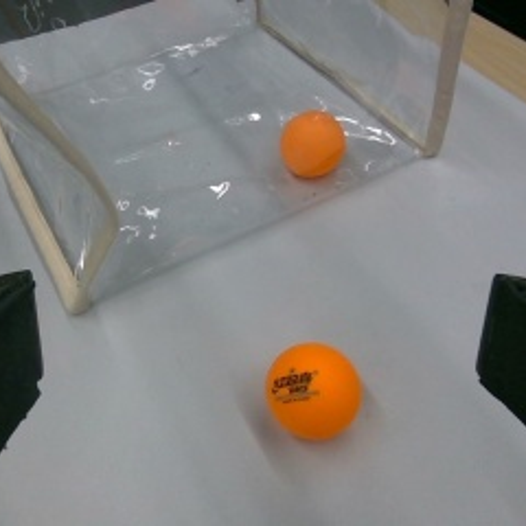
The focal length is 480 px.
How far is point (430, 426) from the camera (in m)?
0.210
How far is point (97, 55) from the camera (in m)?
0.389
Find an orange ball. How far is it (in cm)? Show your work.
Location: (310, 382)
Edges: (278, 356), (347, 424)
Size in pixels = sqrt((347 - 278)**2 + (424 - 356)**2) = 97 px
Real size ~ 3.7 cm
Depth = focal length * real size / size in pixels = 480 * 3.7 / 97 = 18.3 cm
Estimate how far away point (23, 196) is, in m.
0.296
